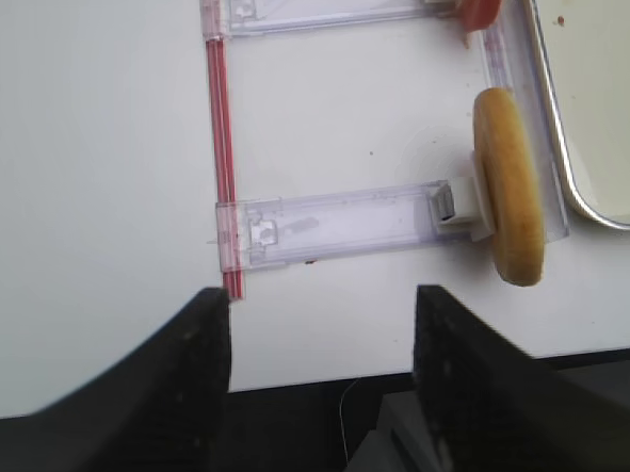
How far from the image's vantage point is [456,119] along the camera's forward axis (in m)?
0.304

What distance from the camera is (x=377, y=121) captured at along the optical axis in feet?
0.997

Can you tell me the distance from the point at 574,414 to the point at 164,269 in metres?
0.254

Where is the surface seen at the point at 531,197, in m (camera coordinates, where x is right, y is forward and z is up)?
(0.083, 0.201, 0.015)

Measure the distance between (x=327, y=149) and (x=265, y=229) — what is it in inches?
2.32

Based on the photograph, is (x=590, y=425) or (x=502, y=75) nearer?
(x=590, y=425)

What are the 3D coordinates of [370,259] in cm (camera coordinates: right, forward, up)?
(3.1, 29.3, -1.3)

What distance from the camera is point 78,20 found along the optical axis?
31.5cm

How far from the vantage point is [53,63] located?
1.021ft

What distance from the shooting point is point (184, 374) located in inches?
3.42

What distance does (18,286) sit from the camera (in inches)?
11.59

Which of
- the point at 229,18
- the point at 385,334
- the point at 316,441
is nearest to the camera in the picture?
the point at 385,334

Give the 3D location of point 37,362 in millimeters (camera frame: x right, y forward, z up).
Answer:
(-149, 289, -68)

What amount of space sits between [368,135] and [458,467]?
0.232 m

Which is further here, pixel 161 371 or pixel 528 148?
pixel 528 148

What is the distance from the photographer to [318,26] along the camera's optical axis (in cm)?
31.3

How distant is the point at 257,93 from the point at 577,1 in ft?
0.665

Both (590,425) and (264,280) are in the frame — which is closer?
(590,425)

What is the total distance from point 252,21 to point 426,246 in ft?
0.562

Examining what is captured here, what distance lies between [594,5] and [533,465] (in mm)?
333

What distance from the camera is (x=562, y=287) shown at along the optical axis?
29.0 cm

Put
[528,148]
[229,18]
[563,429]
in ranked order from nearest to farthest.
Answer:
[563,429] → [528,148] → [229,18]

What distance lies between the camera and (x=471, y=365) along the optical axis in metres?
0.085
